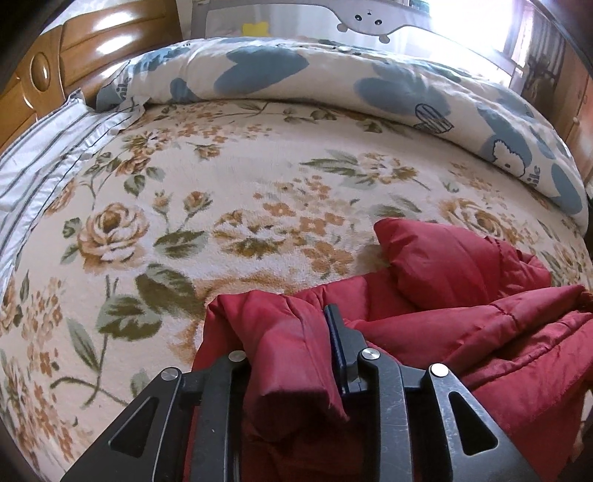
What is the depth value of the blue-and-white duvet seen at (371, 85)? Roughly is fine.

40 cm

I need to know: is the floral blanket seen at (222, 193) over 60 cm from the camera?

no

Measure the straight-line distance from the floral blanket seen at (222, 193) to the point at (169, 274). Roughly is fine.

11 cm

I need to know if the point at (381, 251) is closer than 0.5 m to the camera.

yes

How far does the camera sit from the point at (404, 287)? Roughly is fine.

19 cm

